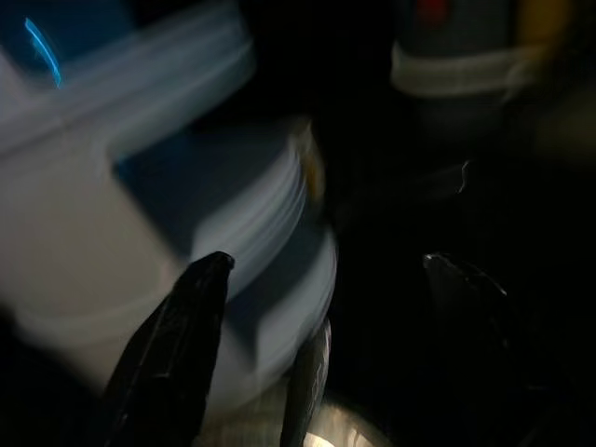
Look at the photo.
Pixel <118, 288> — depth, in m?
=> 0.193
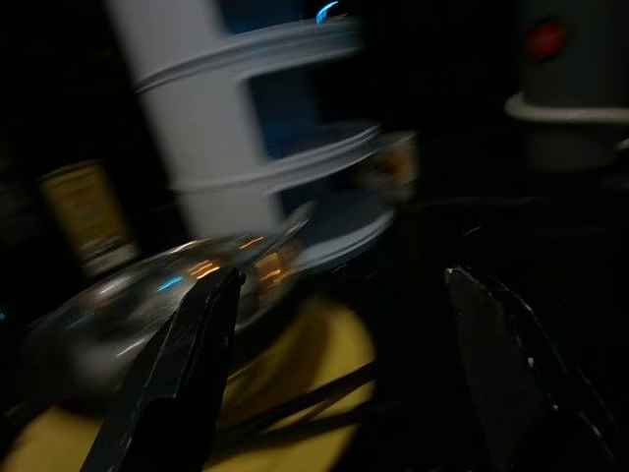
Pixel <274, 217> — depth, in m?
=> 0.374
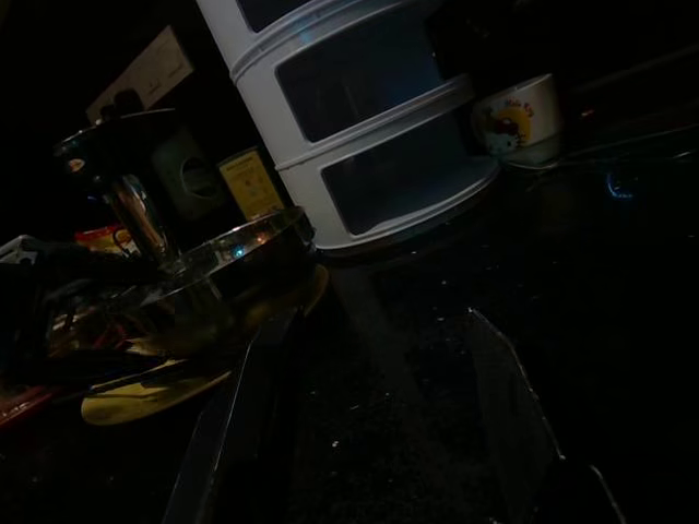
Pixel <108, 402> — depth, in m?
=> 0.315
